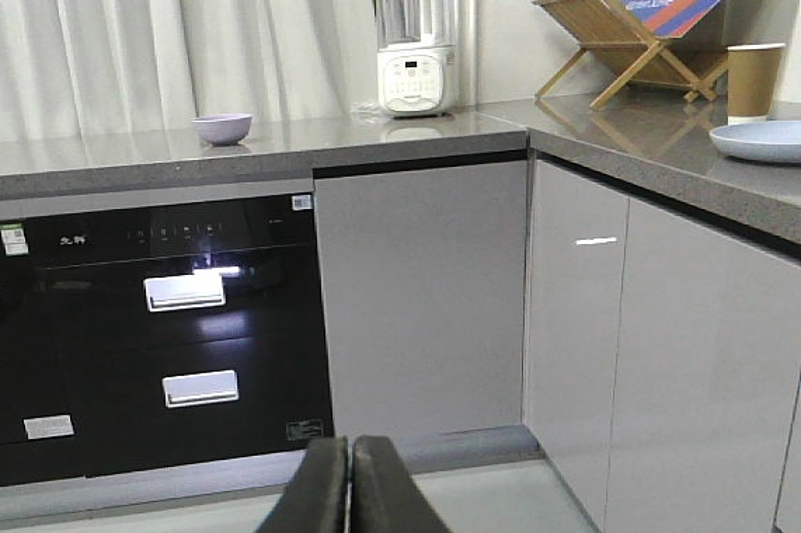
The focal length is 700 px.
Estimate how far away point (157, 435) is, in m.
1.62
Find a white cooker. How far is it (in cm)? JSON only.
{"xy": [415, 79], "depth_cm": 172.9}
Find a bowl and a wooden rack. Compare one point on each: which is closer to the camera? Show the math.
Bowl: pixel (225, 128), depth: about 150.0 cm
Wooden rack: pixel (620, 51), depth: about 170.3 cm
Compare the depths: 150.0 < 170.3
Answer: bowl
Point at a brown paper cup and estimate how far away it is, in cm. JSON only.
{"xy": [754, 82], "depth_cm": 107.4}
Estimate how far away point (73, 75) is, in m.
1.88
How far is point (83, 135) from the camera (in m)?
1.94
